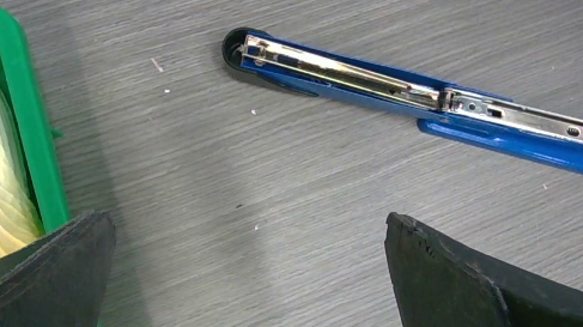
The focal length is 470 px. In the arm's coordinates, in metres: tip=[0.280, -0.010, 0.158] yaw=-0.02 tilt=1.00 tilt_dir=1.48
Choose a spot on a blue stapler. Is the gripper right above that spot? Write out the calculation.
Blue stapler: pixel (481, 119)
Where the gripper would land: (224, 223)
Offset right in the picture ≈ 0.157 m
Offset up in the picture ≈ 0.065 m
Picture right, in the arm's axes = (cos(yaw), sin(yaw)) = (cos(-0.02), sin(-0.02)) = (1.000, -0.020)
Picture up, in the arm's axes = (-sin(yaw), cos(yaw)) = (0.020, 1.000)
Move = offset right × picture right + offset up × picture up = 0.157 × (1.000, -0.020) + 0.065 × (0.020, 1.000) = (0.158, 0.062) m
New position = tip + move = (0.280, -0.010) + (0.158, 0.062) = (0.438, 0.052) m
Length of the move = √(0.158² + 0.062²) = 0.170 m
Lined up (within 0.02 m)? 0.170 ≥ 0.02, so no
